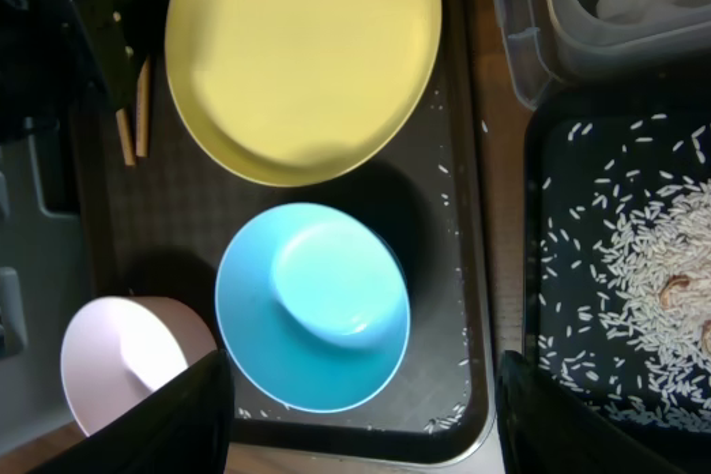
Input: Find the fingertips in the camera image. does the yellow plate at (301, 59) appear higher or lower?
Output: Higher
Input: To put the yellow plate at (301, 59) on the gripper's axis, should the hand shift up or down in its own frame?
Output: Up
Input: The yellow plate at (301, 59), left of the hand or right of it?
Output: Left
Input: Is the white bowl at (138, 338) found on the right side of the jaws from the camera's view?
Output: No
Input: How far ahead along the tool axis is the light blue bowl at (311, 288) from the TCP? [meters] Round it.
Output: 0.18 m
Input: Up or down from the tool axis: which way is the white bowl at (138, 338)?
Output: Down
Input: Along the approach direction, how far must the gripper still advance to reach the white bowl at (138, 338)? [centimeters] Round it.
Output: 20 cm
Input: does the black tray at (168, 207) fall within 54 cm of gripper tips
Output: Yes
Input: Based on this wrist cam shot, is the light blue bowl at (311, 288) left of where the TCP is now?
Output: Yes
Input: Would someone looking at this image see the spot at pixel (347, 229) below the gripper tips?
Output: No
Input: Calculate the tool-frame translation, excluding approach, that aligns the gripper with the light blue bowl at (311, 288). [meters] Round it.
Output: 0.03 m left, 0.09 m down
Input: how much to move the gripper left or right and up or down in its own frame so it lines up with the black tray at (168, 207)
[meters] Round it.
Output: 0.14 m left, 0.05 m down
